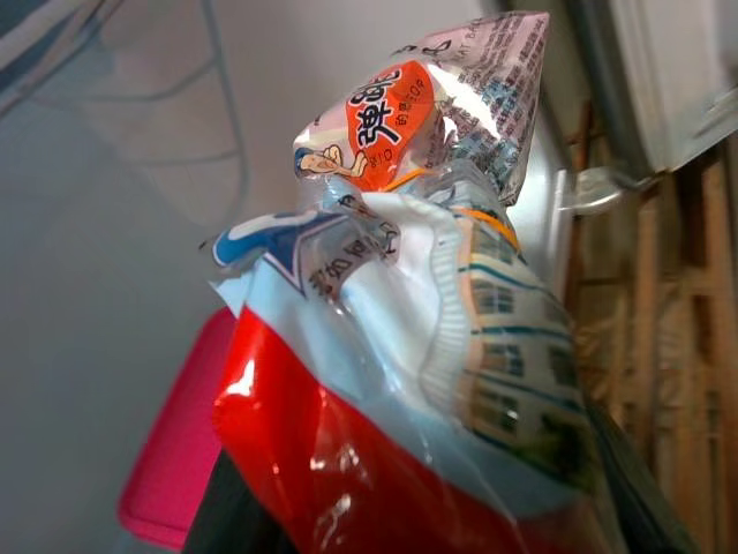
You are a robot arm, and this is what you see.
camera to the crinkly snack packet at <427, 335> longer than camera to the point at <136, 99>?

no

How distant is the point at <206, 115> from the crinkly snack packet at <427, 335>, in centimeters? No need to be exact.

Somewhere around 27 cm.

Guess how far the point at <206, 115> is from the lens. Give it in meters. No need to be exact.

Approximately 0.28 m.

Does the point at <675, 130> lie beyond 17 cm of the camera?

yes

